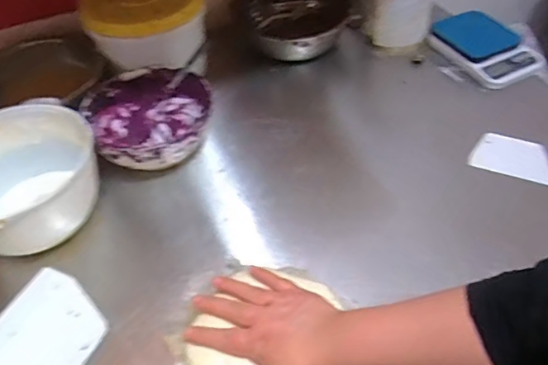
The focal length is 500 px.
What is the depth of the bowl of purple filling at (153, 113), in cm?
73.7
